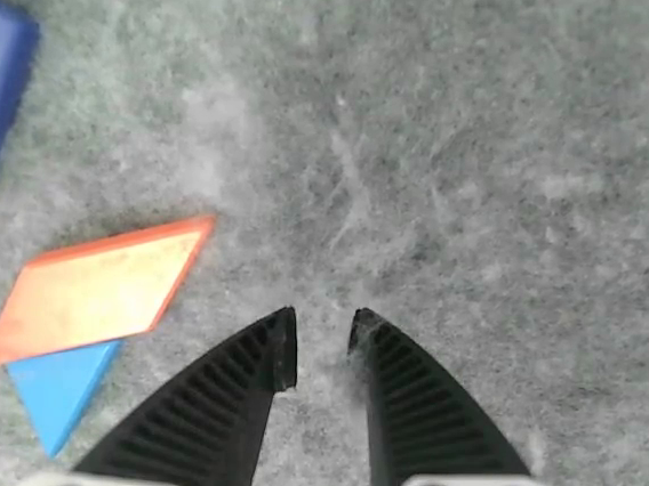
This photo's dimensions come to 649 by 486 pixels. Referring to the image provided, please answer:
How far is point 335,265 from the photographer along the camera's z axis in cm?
13.3

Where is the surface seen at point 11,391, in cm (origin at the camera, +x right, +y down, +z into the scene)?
(-9.1, 4.4, 15.2)

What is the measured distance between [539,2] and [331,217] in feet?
0.217

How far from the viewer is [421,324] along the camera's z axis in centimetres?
13.7

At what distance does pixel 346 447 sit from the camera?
0.151 metres

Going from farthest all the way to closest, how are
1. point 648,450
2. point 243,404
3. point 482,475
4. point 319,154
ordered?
point 648,450, point 319,154, point 243,404, point 482,475

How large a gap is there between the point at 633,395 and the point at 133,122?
149 millimetres

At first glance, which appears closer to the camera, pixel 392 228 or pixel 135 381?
pixel 392 228

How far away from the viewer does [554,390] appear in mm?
141

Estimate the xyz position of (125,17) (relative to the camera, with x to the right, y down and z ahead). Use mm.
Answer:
(-45, -51, 117)

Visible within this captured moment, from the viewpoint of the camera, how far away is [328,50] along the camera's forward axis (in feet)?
0.383

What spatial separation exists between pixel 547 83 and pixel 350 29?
0.046m

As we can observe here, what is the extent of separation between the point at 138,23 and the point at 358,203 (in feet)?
0.213

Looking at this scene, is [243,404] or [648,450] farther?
[648,450]

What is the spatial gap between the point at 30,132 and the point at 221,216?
50mm

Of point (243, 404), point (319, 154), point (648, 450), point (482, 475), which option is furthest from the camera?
point (648, 450)

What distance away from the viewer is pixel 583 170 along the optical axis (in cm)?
12.2

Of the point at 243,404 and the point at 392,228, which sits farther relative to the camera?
the point at 392,228

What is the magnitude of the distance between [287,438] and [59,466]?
7.3cm

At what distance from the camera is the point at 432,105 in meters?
0.119

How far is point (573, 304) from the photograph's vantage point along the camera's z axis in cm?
13.3

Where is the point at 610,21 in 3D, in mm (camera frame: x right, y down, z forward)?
(62, -48, 112)

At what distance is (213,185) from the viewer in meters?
0.128
